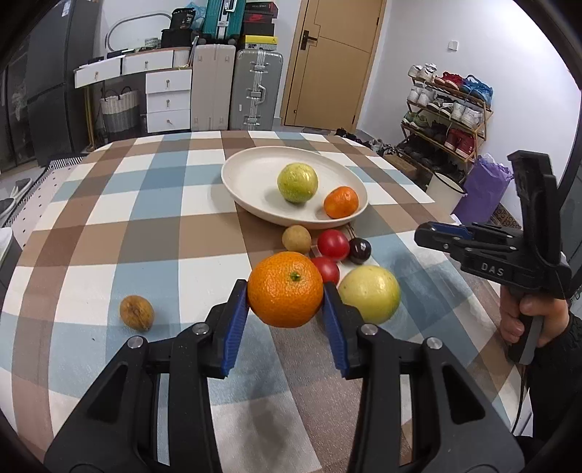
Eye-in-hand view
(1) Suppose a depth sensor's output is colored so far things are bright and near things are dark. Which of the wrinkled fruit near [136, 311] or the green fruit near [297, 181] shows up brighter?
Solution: The green fruit.
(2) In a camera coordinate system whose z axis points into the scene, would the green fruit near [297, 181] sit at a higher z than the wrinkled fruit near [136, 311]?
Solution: Yes.
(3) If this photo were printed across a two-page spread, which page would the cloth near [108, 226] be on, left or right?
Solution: Left.
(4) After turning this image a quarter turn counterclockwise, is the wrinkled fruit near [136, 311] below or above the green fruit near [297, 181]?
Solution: Below.
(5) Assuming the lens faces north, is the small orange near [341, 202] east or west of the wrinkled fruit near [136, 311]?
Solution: East.
